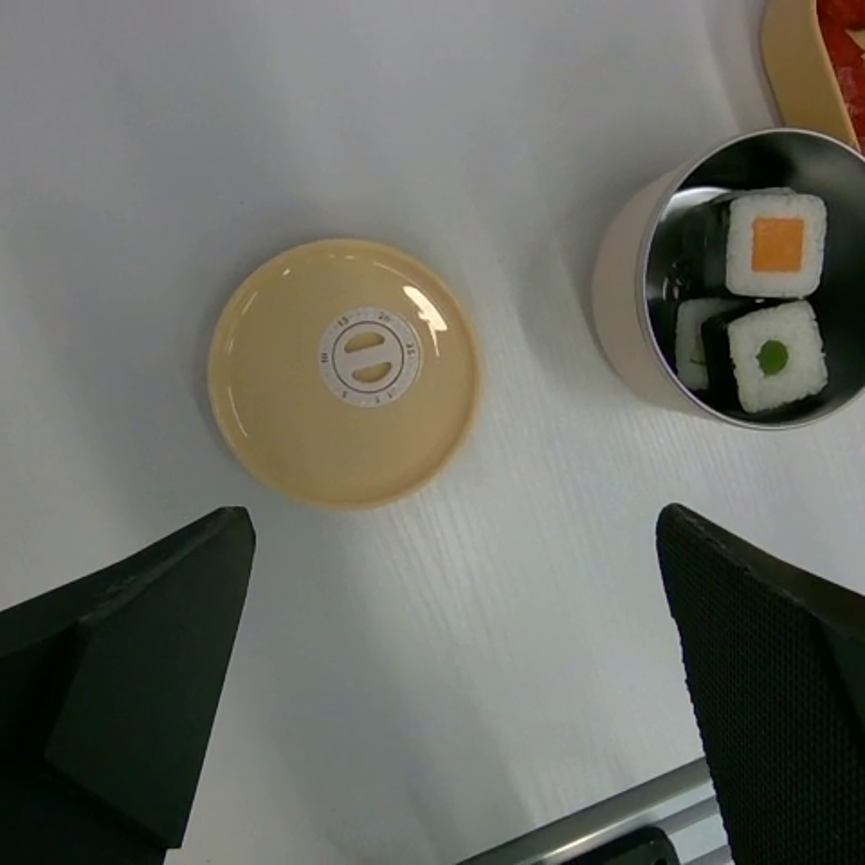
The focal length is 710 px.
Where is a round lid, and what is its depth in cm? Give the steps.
Location: (345, 352)
Opposite edges: (209, 373), (478, 373)
Apparent size = 478 − 209 = 269 px
Physical size ≈ 11.4 cm
Depth = focal length × physical size / apparent size = 710 × 11.4 / 269 = 30.1 cm
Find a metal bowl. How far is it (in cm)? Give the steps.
Location: (864, 296)
Opposite edges: (719, 419), (793, 131)
Apparent size = √((793 − 719)² + (419 − 131)²) = 297 px
Physical size ≈ 11.6 cm
Depth = focal length × physical size / apparent size = 710 × 11.6 / 297 = 27.7 cm
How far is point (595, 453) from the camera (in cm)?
33.4
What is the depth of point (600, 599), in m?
0.344
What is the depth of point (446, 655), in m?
0.335
